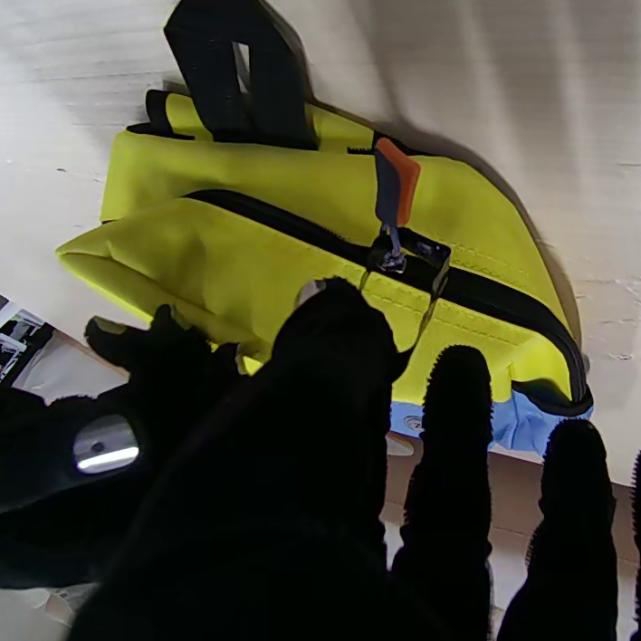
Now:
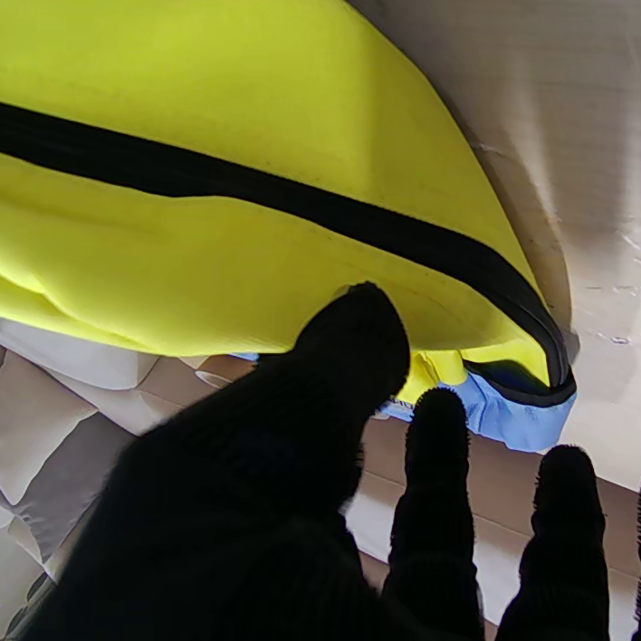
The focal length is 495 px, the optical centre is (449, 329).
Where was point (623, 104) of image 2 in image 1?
[624, 216]
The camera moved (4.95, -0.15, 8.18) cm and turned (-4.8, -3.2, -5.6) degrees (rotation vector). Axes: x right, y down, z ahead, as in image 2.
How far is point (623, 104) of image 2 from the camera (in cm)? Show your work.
In image 1: (624, 216)
Lens distortion: small
Without the rotation = (624, 216) rotated by (4.8, 3.2, 5.6) degrees = (673, 188)
Shift in y = 188 - 104 = 84 px
Pixels from centre = 188 - 329 = -141 px
Depth = (focal length * move down - pixels from centre * move ahead) / shift = (495 * (-0.15) - (-141) * 8.18) / 84 = (-74.25 - (-1153.38)) / 84 = 1079.13 / 84 = 12.8 cm
